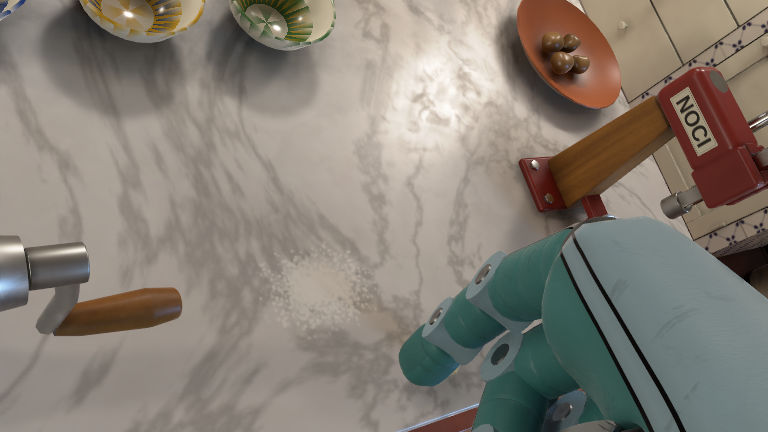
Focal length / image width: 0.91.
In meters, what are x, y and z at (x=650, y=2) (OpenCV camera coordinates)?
(0.924, -0.740, 2.442)

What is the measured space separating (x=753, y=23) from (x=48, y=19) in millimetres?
2140

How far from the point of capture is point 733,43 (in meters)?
2.222

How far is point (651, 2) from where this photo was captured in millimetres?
2445

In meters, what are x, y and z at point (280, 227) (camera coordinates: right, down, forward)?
(-0.099, 0.011, 0.676)

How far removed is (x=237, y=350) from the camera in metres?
0.603

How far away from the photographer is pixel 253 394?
594 mm

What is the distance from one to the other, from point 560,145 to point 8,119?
66.8cm

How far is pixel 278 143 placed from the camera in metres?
0.716

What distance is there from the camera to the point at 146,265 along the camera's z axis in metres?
0.592

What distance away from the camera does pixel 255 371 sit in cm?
60.3

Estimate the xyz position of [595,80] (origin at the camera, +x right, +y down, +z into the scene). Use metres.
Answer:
(0.316, -0.202, 1.051)

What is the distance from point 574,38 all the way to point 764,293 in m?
1.913

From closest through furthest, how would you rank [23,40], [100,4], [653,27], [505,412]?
[505,412]
[23,40]
[100,4]
[653,27]

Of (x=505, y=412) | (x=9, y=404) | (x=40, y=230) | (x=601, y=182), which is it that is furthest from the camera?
(x=601, y=182)

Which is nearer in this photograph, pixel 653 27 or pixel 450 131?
pixel 450 131

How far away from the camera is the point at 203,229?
0.633m

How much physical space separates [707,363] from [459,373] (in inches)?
25.16

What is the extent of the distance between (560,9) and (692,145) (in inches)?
16.04

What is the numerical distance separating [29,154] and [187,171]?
131 mm

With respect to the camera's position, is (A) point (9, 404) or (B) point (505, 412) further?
(A) point (9, 404)

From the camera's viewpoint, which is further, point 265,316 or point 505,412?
point 265,316

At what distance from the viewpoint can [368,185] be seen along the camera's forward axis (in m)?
0.755
